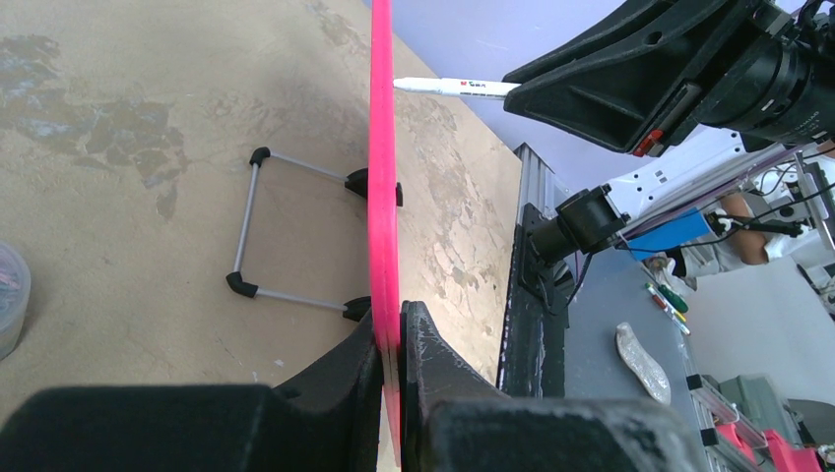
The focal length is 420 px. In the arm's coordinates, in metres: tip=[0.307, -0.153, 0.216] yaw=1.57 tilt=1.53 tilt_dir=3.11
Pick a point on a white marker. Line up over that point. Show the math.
White marker: pixel (453, 88)
Spot straight below the gripper: (216, 435)
Offset right in the picture ≈ 0.020 m
Offset up in the picture ≈ 0.144 m
Picture right, in the arm's axes = (cos(yaw), sin(yaw)) = (cos(1.57), sin(1.57)) = (0.001, 1.000)
Picture up, in the arm's axes = (-sin(yaw), cos(yaw)) = (-1.000, 0.001)
Move = offset right × picture right + offset up × picture up = 0.020 × (0.001, 1.000) + 0.144 × (-1.000, 0.001) = (-0.144, 0.020) m
New position = tip + move = (0.307, -0.153) + (-0.144, 0.020) = (0.163, -0.133) m
Length of the move = √((-0.144)² + 0.020²) = 0.145 m
Lined up before moving (within 0.02 m)? 0.145 ≥ 0.02, so no
